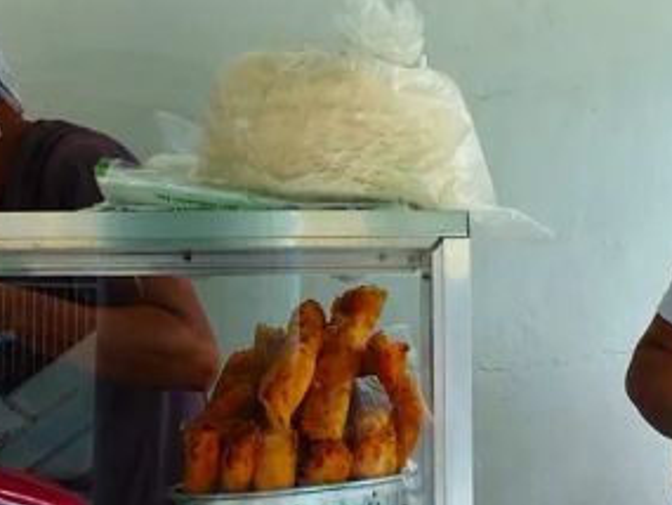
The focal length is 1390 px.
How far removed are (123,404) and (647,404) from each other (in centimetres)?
118

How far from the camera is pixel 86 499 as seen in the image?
166 cm

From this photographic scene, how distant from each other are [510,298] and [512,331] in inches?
2.8

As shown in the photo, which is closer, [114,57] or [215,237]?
[215,237]

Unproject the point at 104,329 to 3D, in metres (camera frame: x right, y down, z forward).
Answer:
(-0.28, 0.09, 1.67)

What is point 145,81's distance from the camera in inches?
116

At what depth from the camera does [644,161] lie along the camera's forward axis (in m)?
3.00

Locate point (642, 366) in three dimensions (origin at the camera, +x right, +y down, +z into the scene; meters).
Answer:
(0.57, 0.21, 2.58)

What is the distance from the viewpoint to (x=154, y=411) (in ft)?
5.49

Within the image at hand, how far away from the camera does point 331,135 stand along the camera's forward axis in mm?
1389

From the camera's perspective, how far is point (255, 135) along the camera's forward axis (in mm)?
1414

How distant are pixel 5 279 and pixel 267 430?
1.12 feet

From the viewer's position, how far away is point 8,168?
7.60 feet

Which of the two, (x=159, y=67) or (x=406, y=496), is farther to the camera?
(x=159, y=67)

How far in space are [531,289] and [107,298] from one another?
1546 mm

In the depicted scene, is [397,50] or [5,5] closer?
[397,50]

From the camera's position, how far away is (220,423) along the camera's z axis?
1.45 metres

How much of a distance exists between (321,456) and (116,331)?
39 centimetres

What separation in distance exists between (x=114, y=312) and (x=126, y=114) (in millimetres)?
1369

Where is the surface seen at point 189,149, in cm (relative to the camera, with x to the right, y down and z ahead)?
(-16, -11, 156)

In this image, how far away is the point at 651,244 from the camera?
3005 mm
